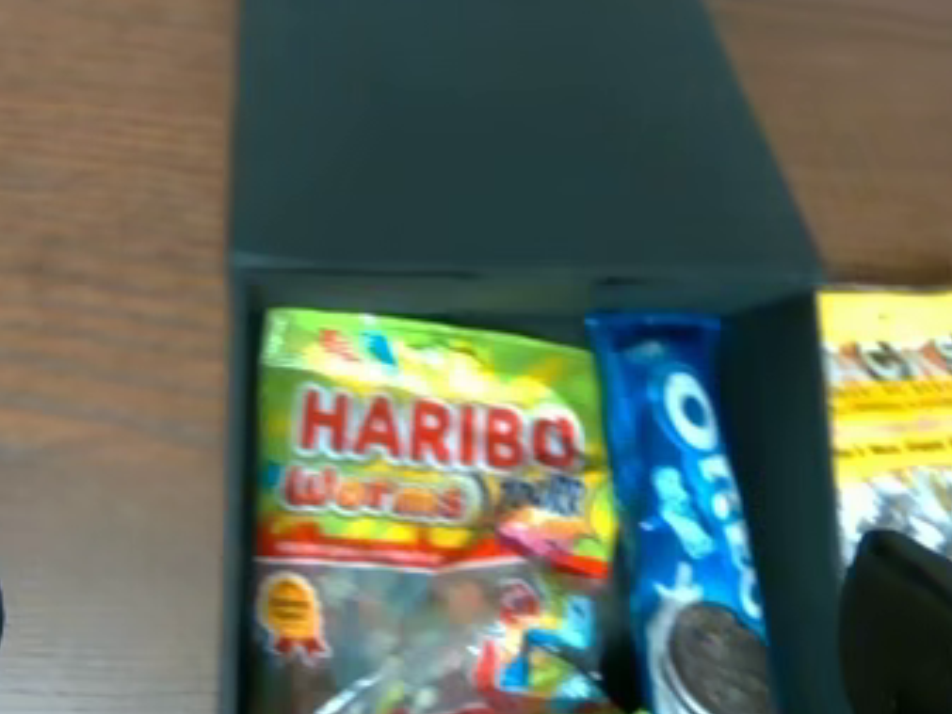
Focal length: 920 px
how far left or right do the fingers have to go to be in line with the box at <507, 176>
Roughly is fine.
Roughly 3 centimeters right for the box at <507, 176>.

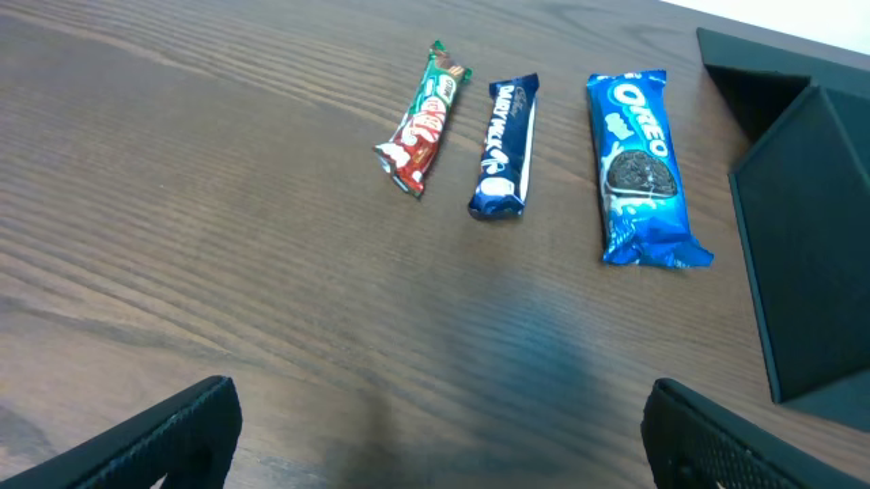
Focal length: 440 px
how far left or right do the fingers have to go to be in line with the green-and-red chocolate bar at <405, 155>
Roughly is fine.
Roughly 2 centimeters left for the green-and-red chocolate bar at <405, 155>.

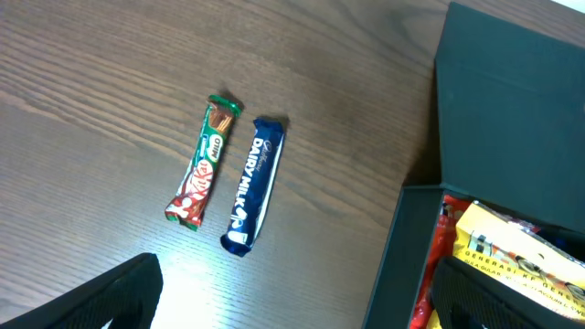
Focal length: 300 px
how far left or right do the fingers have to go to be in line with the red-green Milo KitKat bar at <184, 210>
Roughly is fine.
Roughly 11 centimeters left for the red-green Milo KitKat bar at <184, 210>.

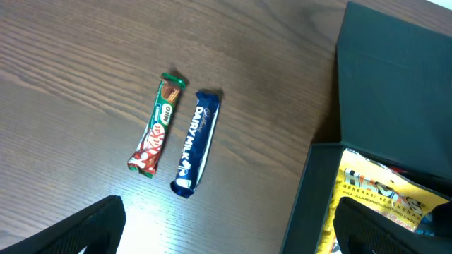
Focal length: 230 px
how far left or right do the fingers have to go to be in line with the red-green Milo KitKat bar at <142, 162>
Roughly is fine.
Roughly 11 centimeters left for the red-green Milo KitKat bar at <142, 162>.

